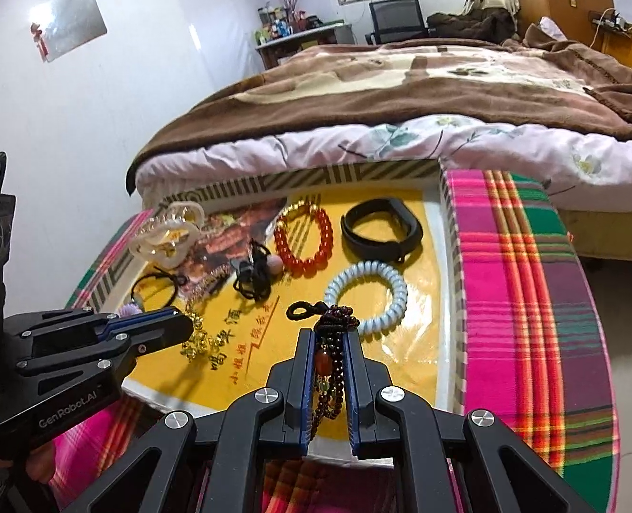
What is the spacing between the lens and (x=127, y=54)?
1066 mm

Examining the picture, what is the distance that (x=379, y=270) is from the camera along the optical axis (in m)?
0.19

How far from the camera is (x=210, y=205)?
0.33 metres

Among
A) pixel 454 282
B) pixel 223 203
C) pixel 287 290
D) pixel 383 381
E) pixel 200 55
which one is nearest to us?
pixel 383 381

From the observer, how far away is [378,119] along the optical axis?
530 mm

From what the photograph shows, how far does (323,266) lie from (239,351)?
86 millimetres

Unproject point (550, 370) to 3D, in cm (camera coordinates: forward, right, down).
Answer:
(11.5, 13.1, 6.3)

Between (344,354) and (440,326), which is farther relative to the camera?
(440,326)

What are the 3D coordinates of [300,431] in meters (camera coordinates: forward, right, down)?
(0.066, -0.004, 0.045)

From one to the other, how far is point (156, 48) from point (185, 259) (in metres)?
1.78

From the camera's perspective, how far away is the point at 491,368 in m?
0.13

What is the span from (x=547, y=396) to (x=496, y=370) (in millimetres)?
36

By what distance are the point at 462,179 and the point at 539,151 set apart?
0.880ft

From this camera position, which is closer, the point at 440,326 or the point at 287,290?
the point at 440,326

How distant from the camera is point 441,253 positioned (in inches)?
7.70

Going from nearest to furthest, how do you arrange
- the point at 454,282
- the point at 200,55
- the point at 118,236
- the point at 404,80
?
1. the point at 454,282
2. the point at 118,236
3. the point at 404,80
4. the point at 200,55

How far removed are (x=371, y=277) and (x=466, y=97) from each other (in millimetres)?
592

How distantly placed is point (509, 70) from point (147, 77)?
1772 millimetres

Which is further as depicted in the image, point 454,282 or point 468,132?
point 468,132

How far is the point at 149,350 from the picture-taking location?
0.439ft

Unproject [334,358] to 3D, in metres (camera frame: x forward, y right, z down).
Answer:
(0.113, 0.008, 0.041)

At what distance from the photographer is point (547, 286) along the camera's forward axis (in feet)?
0.49

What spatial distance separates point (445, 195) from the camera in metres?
0.20
